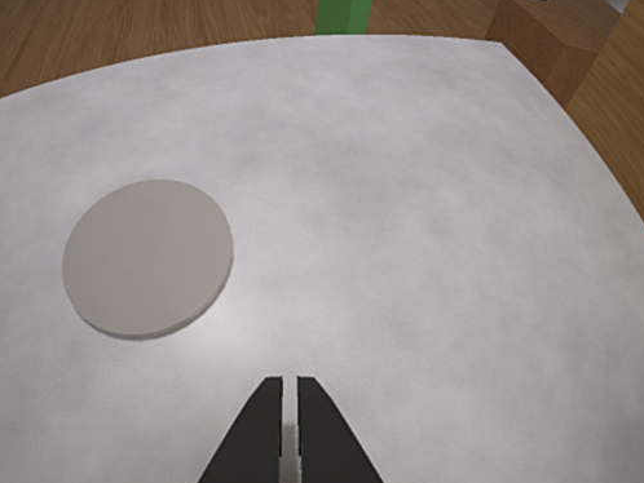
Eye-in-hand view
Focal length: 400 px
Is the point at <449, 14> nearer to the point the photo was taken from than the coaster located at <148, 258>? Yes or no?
No.
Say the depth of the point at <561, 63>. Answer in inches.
Around 33.5 in.
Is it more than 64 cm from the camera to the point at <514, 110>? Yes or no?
No.
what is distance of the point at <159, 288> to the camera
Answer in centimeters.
Around 16.5 cm.
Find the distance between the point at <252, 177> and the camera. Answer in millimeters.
Around 210 mm.
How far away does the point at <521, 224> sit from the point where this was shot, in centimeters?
Around 21.7 cm.
